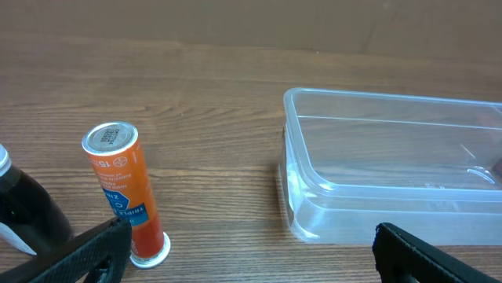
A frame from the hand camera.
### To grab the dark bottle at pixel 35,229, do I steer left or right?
left

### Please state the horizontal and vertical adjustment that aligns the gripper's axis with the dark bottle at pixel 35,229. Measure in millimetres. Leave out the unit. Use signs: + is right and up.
(-151, -61)

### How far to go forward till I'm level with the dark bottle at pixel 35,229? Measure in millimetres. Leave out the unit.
61

